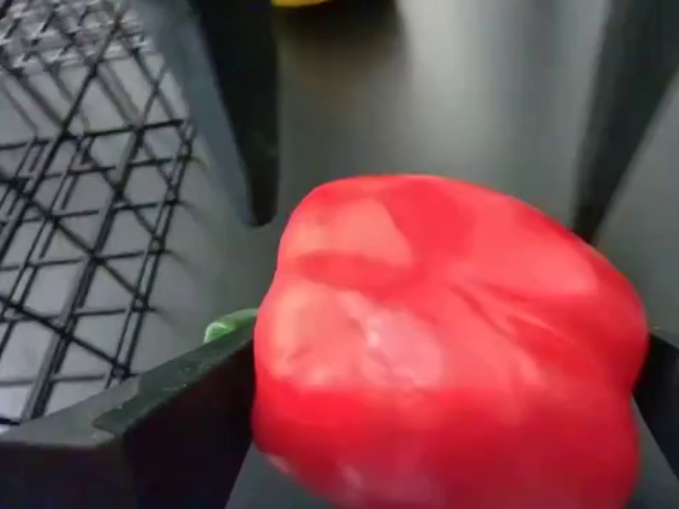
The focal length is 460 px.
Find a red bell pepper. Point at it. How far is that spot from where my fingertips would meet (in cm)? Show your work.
Where the fingertips would meet: at (450, 338), depth ≈ 11.0 cm
Red bell pepper: at (450, 334), depth ≈ 7.6 cm
Ahead = object depth − fingertip depth = 7.6 − 11.0 = -3.4 cm
Right of the fingertips ≈ -0.3 cm
Down from the fingertips ≈ -0.6 cm
Straight-line distance = √(ahead² + right² + down²) = √((-3.4)² + (-0.3)² + (-0.6)²) = 3.5 cm
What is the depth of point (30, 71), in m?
0.271
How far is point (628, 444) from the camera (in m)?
0.080
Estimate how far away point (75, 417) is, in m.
0.061
